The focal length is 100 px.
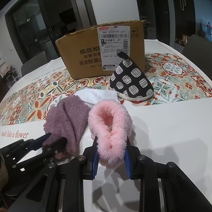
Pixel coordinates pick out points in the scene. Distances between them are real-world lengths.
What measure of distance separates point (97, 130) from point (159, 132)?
0.356 feet

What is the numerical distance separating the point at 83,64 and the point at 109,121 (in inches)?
8.15

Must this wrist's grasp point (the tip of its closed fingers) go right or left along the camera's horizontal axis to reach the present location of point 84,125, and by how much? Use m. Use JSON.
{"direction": "left", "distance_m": 0.048}

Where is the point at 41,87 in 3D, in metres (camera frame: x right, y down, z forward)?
(-0.271, -0.081, 0.360)

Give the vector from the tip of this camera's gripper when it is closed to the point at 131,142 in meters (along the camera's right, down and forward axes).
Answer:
(0.033, 0.013, 0.020)

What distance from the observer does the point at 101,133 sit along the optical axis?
0.10m

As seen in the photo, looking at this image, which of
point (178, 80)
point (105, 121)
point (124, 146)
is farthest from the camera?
point (178, 80)

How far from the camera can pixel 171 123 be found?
15.0 centimetres

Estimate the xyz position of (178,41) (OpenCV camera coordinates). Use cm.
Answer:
(157.6, -148.2, 145.6)

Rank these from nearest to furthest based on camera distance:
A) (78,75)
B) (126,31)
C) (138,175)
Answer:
(138,175)
(126,31)
(78,75)

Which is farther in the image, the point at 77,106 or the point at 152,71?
the point at 152,71

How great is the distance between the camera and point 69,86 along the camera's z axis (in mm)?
298

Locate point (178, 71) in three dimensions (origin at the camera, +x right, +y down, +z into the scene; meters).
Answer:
(0.229, -0.115, 0.244)

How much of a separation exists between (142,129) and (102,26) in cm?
22.8

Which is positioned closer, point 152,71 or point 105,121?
point 105,121

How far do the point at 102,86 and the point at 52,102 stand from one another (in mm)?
156

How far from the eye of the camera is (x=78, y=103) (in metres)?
0.18

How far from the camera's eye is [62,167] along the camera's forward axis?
65 mm

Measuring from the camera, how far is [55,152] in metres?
0.12

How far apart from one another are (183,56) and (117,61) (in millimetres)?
332

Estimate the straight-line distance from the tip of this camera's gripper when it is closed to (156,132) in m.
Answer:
0.08

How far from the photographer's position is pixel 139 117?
0.17 meters

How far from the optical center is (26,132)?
8.43 inches

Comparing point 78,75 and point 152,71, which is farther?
point 78,75

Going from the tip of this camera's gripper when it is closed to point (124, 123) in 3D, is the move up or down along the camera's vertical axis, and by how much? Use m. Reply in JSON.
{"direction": "up", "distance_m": 0.026}

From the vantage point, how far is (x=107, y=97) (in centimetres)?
19.7

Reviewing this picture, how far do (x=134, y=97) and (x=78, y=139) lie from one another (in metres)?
0.13
